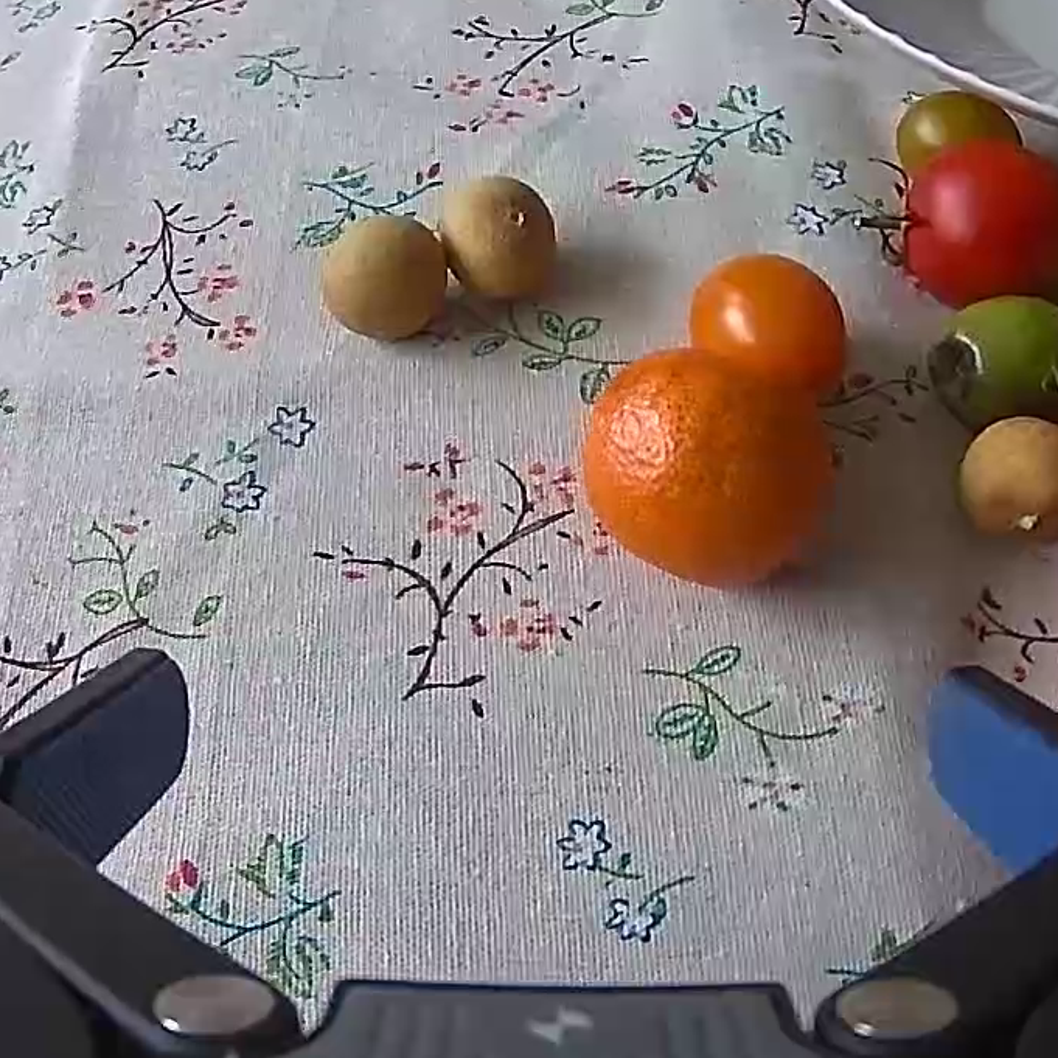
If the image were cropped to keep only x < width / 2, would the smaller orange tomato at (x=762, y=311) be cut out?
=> Yes.
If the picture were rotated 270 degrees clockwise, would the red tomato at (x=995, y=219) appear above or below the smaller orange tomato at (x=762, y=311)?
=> Above.
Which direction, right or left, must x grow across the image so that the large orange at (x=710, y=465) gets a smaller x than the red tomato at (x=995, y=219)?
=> Right.
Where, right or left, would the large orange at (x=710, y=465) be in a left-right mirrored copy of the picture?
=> Left.
